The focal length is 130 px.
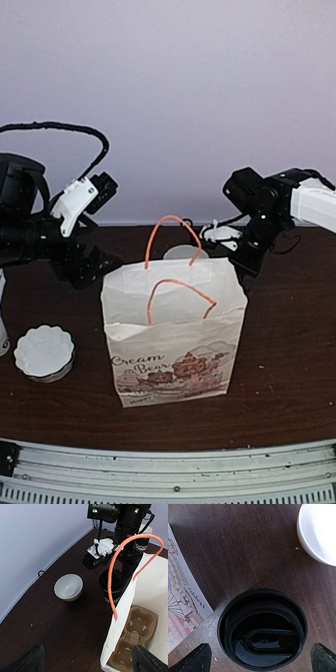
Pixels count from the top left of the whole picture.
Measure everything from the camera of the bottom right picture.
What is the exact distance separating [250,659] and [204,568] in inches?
6.84

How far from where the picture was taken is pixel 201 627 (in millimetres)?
237

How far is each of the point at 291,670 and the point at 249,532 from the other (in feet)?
0.971

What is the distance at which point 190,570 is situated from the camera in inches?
8.87

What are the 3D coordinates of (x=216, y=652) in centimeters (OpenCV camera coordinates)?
(-7.4, 13.2, 24.2)

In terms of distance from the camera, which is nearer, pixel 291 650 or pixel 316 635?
pixel 291 650

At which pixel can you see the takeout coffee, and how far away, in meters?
(262, 629), 0.106 meters

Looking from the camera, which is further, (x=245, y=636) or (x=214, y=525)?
(x=214, y=525)

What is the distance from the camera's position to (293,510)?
206 mm

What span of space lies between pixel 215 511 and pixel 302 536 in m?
0.167

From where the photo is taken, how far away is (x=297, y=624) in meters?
0.104

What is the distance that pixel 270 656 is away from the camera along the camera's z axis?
109 millimetres

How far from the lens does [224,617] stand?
121mm

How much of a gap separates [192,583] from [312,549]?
19.9 cm

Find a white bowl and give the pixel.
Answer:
[330, 529]

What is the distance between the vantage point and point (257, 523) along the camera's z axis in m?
0.212

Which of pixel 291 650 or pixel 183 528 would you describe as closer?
pixel 291 650

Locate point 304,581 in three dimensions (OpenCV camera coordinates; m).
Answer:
(0.093, -0.011, 0.220)

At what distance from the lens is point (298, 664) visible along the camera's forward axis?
0.239 metres
